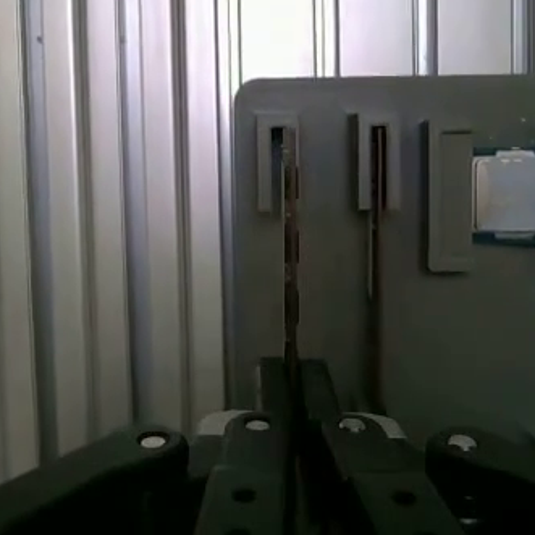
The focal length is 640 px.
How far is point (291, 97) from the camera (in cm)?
24.6
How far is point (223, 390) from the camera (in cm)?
26.1
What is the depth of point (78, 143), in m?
0.257
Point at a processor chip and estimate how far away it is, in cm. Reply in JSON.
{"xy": [519, 193], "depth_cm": 23.9}
